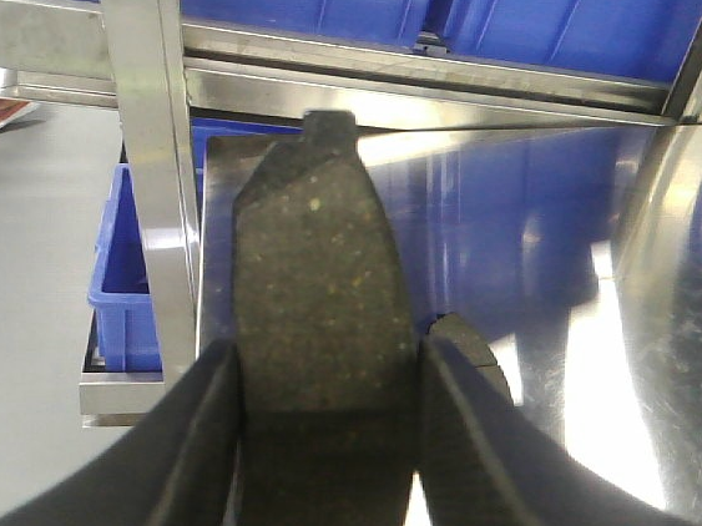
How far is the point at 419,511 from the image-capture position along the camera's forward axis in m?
0.334

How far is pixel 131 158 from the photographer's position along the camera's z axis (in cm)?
59.4

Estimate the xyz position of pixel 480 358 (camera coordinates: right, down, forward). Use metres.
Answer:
(0.083, 0.061, 0.401)

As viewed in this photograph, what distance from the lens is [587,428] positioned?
378 millimetres

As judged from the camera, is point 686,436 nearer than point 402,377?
No

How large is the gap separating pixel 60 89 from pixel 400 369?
613mm

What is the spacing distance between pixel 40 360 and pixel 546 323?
4.154ft

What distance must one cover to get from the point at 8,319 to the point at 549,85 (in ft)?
4.375

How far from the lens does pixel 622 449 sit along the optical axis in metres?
0.369

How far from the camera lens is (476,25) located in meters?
0.695

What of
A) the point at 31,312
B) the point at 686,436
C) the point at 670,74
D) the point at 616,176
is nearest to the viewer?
the point at 686,436

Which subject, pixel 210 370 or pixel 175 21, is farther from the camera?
pixel 175 21

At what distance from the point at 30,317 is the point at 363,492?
156.7 cm

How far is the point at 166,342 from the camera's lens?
30.28 inches

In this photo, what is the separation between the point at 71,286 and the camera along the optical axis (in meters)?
1.568

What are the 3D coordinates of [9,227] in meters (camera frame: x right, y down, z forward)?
(-0.970, -0.101, 1.721)

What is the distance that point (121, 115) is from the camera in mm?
566

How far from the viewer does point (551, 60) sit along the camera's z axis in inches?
29.12

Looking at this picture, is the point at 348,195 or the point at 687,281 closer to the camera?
the point at 348,195

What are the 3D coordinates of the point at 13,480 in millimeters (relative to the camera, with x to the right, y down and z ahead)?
(-634, 408, 1166)

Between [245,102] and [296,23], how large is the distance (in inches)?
6.06

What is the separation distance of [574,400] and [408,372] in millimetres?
314

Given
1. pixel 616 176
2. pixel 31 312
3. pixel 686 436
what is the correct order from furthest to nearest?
pixel 31 312, pixel 616 176, pixel 686 436
